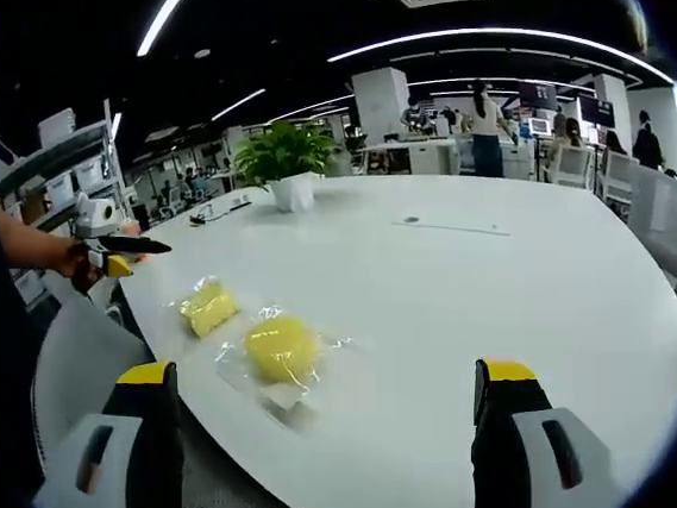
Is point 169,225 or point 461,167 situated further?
point 461,167

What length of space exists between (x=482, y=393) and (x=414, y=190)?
855mm

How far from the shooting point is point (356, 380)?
0.245 meters

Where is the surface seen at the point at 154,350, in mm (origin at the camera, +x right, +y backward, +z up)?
(-311, -317, -165)

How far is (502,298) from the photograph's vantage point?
0.989 feet

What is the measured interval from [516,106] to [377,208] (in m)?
7.199

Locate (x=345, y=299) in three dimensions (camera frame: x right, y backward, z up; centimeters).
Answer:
(1.1, -37.9, -6.9)

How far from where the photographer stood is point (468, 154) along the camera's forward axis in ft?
8.268

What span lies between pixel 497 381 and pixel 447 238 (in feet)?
1.509

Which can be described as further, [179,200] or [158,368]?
[179,200]

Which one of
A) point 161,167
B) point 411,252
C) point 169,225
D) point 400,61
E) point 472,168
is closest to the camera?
point 411,252

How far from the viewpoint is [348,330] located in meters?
0.318

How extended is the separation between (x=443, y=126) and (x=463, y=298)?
5509 mm

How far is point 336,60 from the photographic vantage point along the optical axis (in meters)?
3.538

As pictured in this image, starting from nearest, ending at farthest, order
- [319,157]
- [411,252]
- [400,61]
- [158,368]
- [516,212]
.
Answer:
[158,368] < [411,252] < [516,212] < [319,157] < [400,61]

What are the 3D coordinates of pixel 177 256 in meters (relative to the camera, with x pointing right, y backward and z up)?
(-0.541, -0.724, -0.008)

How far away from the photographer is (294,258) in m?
0.540

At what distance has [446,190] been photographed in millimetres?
802

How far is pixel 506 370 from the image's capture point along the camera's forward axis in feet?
0.258

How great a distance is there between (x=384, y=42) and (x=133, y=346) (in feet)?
14.688

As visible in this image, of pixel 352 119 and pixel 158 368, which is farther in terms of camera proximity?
pixel 352 119

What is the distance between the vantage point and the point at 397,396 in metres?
0.216

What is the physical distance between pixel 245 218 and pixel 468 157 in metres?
2.699
